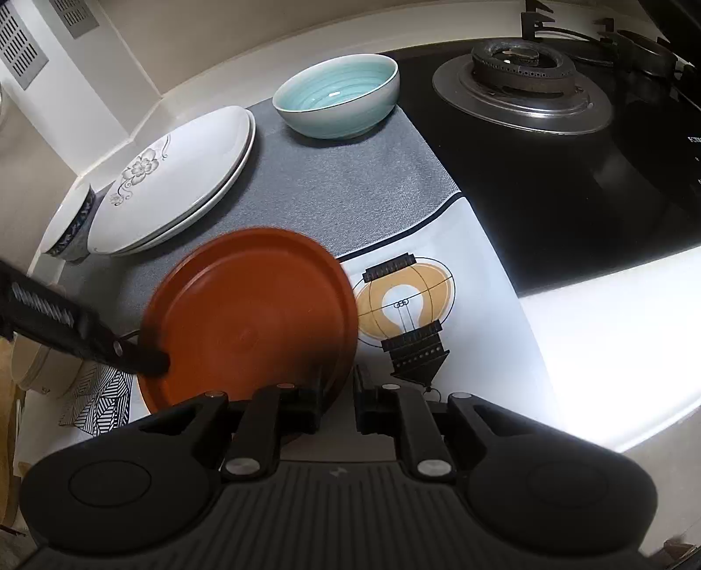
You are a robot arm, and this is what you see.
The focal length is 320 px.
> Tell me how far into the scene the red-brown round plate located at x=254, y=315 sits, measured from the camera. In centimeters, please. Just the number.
18.6
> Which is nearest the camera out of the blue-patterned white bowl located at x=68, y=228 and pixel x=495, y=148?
pixel x=495, y=148
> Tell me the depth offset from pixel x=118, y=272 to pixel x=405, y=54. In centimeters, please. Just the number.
6.8
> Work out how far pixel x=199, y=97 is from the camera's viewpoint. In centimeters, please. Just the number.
47.6
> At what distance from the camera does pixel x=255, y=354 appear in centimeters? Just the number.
17.7
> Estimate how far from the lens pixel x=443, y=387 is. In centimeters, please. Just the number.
15.6
